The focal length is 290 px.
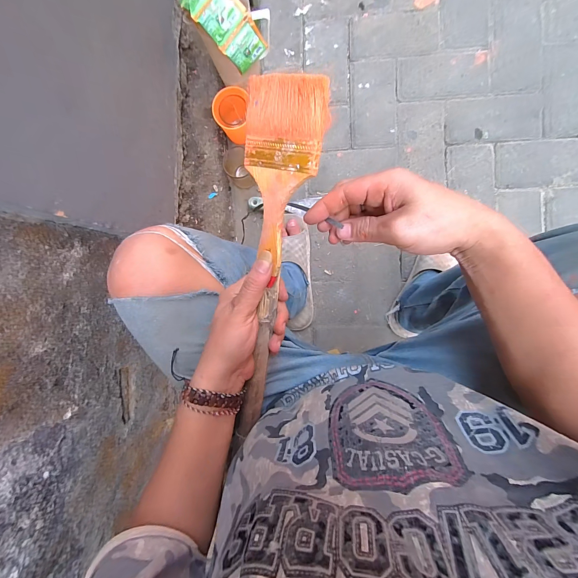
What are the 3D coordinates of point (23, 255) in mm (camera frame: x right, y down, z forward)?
(-308, -39, 316)

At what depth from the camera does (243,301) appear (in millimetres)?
265

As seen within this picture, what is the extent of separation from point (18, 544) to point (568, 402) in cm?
56.1

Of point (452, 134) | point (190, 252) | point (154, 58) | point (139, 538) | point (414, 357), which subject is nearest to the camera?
point (139, 538)

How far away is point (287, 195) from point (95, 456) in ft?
1.605

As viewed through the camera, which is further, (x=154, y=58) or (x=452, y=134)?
(x=452, y=134)

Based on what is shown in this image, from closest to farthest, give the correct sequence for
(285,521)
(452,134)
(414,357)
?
(285,521) < (414,357) < (452,134)

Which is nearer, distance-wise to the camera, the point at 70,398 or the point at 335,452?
the point at 335,452

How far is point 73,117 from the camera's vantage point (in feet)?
1.196

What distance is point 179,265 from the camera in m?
0.294

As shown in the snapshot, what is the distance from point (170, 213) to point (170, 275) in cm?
40.3

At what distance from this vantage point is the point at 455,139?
680 mm

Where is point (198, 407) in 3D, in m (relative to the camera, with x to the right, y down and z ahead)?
(-0.084, 0.108, 0.264)

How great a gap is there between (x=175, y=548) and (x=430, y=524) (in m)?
0.198

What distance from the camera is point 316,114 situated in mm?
220

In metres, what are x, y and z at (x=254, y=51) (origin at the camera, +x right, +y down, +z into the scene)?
(-0.072, -0.478, 0.555)

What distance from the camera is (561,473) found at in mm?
204

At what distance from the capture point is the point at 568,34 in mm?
667

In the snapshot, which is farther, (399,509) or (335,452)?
(335,452)

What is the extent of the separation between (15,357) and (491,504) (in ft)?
1.482

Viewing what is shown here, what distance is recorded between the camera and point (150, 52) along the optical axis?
1.765 ft

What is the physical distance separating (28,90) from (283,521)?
0.490 m

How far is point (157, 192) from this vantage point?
1.889 feet
